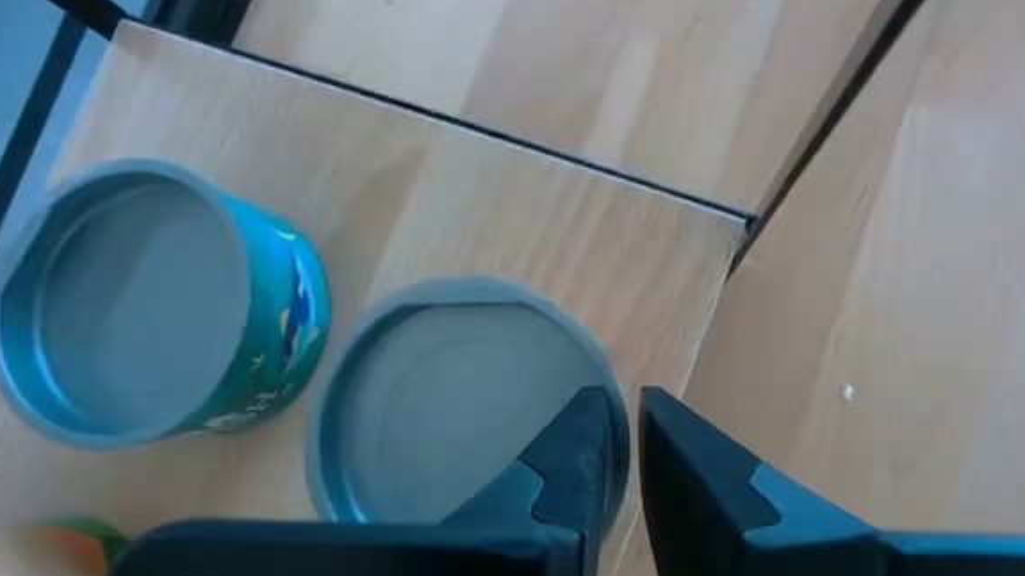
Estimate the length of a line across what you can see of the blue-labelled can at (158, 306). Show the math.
Real span ≈ 6.3 cm
Opposite edges: (135, 160), (178, 433)
Span in pixels = √((178 − 135)² + (433 − 160)²) = 276 px
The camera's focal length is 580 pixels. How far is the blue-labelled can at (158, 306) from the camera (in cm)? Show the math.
Depth = focal length × real span / span in pixels = 580 × 6.3 / 276 = 13.2 cm
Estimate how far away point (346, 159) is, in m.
0.160
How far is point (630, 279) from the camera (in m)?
0.144
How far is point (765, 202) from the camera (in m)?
0.185
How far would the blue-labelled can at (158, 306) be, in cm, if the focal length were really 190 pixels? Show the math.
Depth = focal length × real span / span in pixels = 190 × 6.3 / 276 = 4.3 cm
